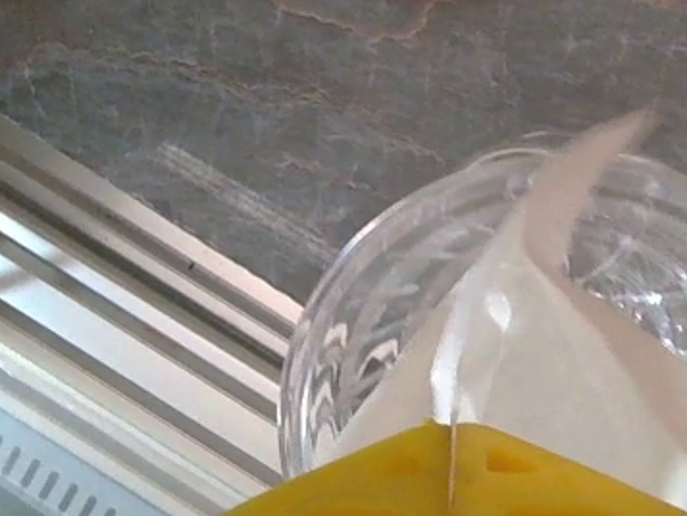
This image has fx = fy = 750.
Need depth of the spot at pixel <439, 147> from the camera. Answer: About 311 mm
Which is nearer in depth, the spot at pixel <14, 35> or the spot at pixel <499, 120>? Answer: The spot at pixel <499, 120>
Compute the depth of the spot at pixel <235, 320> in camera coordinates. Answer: About 354 mm
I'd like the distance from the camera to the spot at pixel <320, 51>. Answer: About 315 mm
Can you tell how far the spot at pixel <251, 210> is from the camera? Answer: About 341 mm
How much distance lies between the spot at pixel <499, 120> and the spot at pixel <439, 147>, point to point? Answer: About 28 mm
